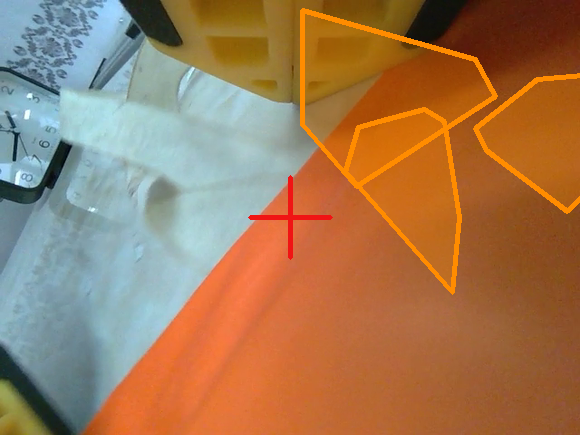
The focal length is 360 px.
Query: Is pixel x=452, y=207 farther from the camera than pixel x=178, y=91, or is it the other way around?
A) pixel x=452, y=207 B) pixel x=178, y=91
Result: B)
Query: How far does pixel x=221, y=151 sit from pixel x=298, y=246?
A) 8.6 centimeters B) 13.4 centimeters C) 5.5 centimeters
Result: C)
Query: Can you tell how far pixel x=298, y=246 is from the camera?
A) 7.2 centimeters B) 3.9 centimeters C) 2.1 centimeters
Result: A)
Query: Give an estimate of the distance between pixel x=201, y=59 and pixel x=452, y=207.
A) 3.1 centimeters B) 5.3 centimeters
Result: B)
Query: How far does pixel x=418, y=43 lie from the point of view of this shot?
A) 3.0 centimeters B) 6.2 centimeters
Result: B)
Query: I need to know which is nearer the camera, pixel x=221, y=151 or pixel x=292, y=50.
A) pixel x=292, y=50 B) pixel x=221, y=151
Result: A)
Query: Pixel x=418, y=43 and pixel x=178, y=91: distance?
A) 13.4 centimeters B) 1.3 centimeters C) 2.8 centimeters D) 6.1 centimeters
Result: A)
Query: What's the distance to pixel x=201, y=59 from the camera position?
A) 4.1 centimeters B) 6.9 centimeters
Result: B)
